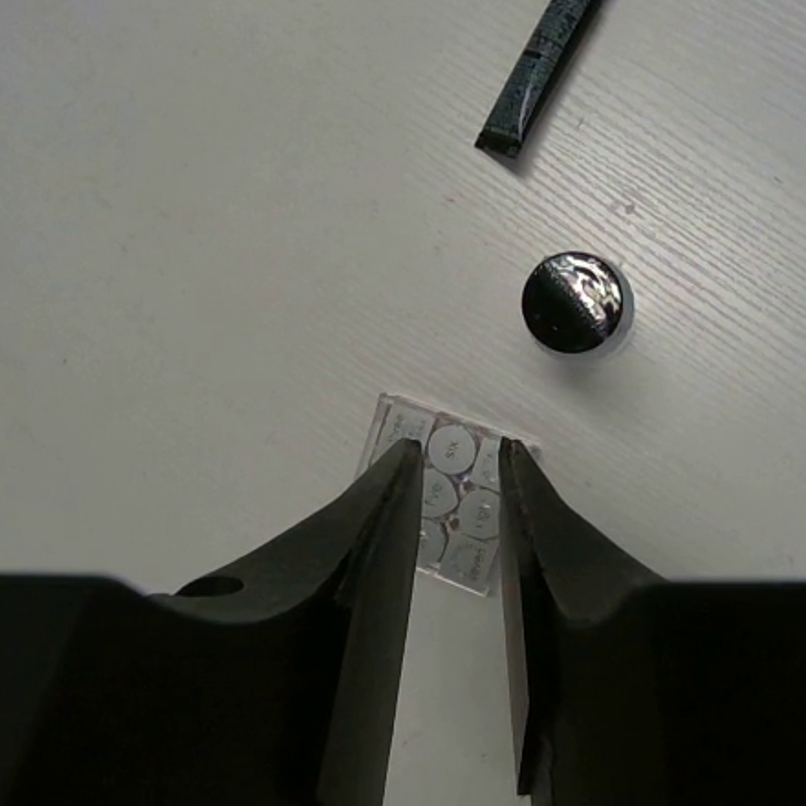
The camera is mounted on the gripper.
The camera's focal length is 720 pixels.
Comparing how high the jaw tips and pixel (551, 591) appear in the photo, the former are higher.
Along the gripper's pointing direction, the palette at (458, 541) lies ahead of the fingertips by 55mm.
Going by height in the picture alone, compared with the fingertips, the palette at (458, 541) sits lower.
